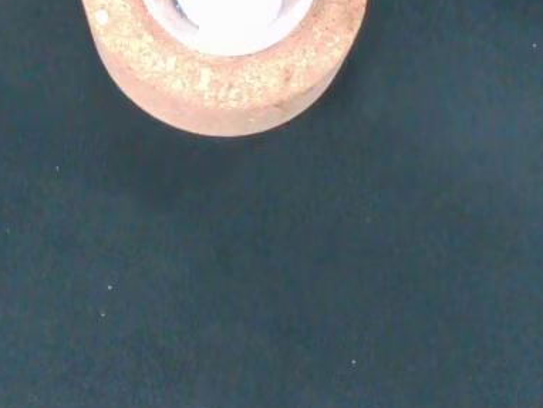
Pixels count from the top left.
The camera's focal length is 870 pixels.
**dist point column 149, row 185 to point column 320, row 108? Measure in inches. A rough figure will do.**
2in

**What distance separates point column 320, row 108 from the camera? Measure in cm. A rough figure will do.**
26cm

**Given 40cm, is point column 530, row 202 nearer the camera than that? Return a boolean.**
True

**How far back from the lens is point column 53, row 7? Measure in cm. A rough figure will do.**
26cm

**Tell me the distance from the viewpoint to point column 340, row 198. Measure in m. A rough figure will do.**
0.26m

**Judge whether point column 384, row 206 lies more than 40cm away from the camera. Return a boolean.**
False

